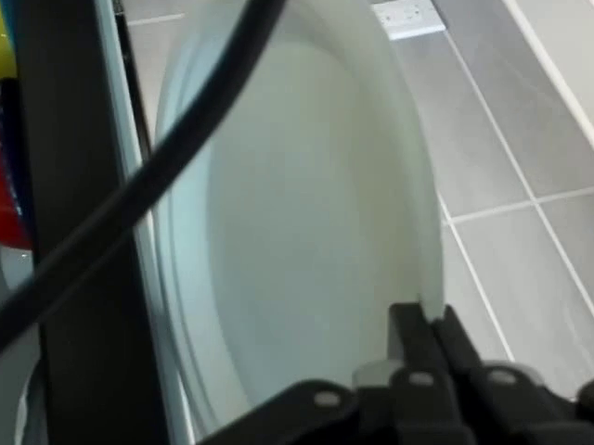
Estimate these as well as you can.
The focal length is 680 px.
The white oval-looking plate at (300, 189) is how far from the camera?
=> approx. 23.4 centimetres
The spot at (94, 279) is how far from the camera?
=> approx. 32.6 centimetres
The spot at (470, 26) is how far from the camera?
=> approx. 93.1 centimetres
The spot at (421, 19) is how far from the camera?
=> approx. 94.0 centimetres
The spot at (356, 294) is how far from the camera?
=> approx. 21.5 centimetres
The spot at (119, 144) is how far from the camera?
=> approx. 38.1 centimetres
